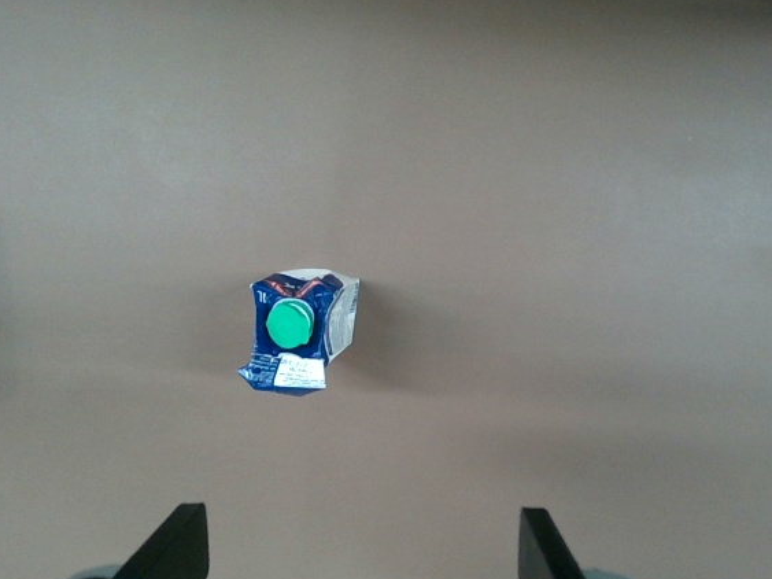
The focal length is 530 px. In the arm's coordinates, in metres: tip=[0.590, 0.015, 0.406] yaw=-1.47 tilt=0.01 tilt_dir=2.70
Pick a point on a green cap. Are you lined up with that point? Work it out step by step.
Green cap: at (292, 317)
Going straight down, the gripper lands at: (392, 334)
Error right in the picture ≈ -0.063 m
Error up in the picture ≈ 0.042 m
Picture right, in the arm's axes = (cos(yaw), sin(yaw)) = (cos(-1.47), sin(-1.47)) = (0.101, -0.995)
Picture up, in the arm's axes = (-sin(yaw), cos(yaw)) = (0.995, 0.101)
Move = error right × picture right + error up × picture up = -0.063 × (0.101, -0.995) + 0.042 × (0.995, 0.101) = (0.035, 0.067) m
New position = tip + move = (0.590, 0.015) + (0.035, 0.067) = (0.625, 0.082) m
Distance to move = √(0.035² + 0.067²) = 0.076 m
Lined up (within 0.02 m)? 0.076 ≥ 0.02, so no
